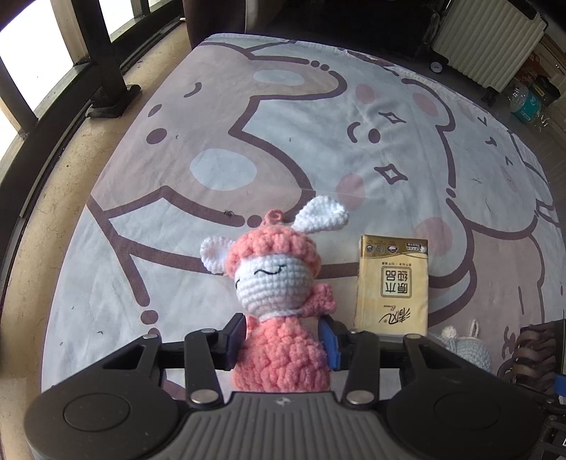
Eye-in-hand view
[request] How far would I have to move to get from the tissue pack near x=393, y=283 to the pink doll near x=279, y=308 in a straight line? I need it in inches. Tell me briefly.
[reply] Somewhere around 3.7 inches.
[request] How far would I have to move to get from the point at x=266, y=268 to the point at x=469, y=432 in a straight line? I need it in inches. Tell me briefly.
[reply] Somewhere around 4.5 inches.
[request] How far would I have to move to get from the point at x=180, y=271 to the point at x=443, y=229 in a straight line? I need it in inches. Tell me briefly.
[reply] Somewhere around 9.9 inches.
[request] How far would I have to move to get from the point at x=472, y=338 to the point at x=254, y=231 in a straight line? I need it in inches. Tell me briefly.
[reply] Somewhere around 7.5 inches.
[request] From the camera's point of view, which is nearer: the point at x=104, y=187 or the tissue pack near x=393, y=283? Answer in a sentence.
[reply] I'd say the tissue pack near x=393, y=283.
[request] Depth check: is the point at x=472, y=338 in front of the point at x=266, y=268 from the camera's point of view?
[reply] No.
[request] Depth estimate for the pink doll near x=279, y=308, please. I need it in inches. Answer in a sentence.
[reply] I'd estimate 5.2 inches.
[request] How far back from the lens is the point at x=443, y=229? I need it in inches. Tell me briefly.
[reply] 9.2 inches.
